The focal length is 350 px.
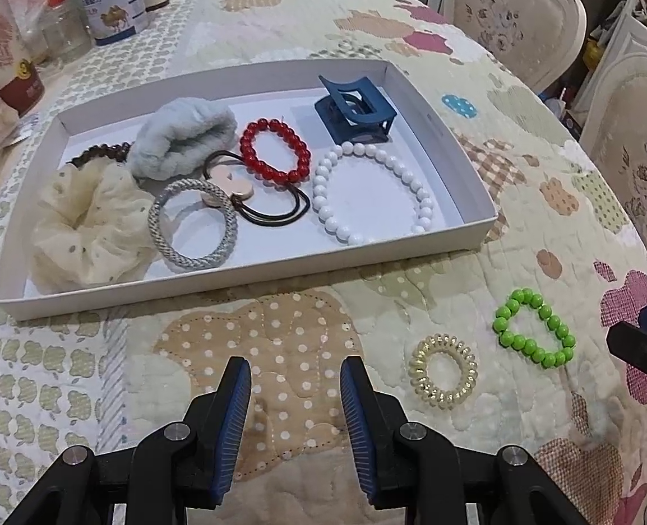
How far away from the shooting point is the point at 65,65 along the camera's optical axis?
0.36 meters

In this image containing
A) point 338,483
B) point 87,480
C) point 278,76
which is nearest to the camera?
point 87,480

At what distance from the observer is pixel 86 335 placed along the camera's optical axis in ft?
0.57

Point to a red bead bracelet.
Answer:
[276,152]

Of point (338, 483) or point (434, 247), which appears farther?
point (434, 247)

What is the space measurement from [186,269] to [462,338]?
0.17 meters

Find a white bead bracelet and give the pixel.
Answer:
(371, 193)

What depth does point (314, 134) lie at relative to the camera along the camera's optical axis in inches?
10.56

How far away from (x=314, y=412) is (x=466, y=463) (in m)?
0.11

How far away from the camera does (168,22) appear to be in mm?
418

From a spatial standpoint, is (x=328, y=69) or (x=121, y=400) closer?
(x=121, y=400)

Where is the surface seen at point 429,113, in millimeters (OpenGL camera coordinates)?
(90, 124, -259)

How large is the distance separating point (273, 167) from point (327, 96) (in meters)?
0.10

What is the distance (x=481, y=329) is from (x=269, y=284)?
0.439ft

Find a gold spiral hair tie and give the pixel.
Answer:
[443, 372]

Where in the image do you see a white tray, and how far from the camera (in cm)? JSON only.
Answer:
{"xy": [458, 239], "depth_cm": 20.5}

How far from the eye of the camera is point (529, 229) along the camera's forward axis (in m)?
0.24

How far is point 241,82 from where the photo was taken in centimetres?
28.4

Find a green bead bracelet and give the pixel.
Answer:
(532, 320)

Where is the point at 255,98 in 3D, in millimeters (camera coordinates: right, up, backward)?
(-61, 154, -293)

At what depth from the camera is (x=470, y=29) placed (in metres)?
0.74

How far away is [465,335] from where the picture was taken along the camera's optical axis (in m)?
0.19
